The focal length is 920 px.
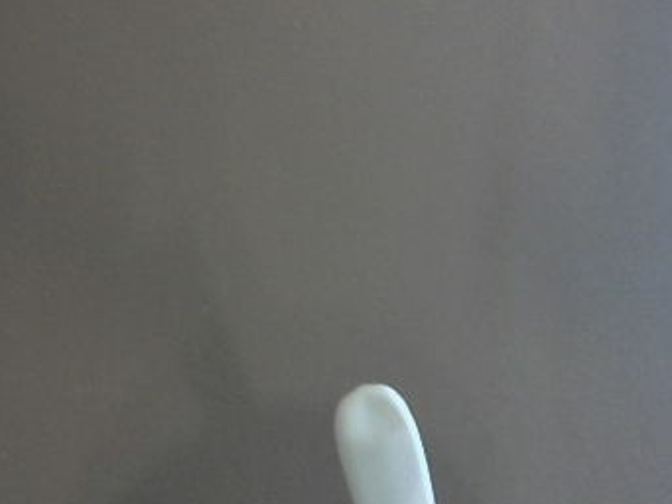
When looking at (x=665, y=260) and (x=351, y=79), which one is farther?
(x=665, y=260)

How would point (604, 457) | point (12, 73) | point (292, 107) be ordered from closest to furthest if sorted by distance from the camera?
point (12, 73) → point (292, 107) → point (604, 457)

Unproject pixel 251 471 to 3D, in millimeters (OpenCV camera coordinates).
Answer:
(-23, 61, 260)

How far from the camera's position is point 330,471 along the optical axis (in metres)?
0.267

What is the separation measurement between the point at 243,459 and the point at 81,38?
0.406 ft

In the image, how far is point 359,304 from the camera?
27.3cm

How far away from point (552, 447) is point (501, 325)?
0.140 feet

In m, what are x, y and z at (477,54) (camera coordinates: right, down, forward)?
(0.046, -0.064, 0.293)

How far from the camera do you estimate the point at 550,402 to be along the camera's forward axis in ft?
0.960

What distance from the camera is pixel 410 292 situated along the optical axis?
0.916ft

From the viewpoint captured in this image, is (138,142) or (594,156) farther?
(594,156)

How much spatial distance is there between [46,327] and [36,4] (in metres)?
0.086

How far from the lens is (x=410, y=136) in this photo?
0.927 ft

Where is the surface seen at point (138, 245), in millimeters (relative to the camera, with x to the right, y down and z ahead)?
(-53, -2, 254)

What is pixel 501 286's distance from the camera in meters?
0.290

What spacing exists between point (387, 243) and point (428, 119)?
0.042m

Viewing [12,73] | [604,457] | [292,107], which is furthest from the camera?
[604,457]

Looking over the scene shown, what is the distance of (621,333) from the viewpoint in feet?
0.995

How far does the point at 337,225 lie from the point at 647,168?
0.117 m

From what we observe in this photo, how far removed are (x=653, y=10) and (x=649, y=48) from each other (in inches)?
0.57

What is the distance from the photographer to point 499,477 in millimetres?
285

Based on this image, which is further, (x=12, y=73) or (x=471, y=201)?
(x=471, y=201)

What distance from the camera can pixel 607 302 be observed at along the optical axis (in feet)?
0.993
